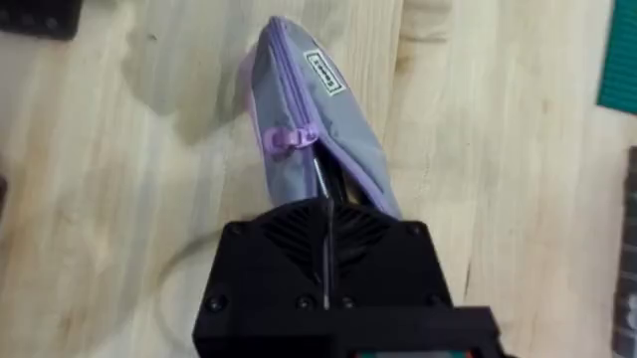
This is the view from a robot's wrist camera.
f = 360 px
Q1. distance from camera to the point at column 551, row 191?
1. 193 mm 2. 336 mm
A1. 2

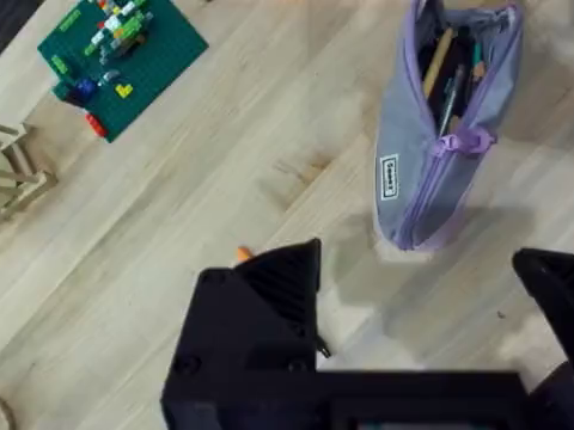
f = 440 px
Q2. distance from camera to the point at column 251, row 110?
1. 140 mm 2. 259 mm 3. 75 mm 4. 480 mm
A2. 4

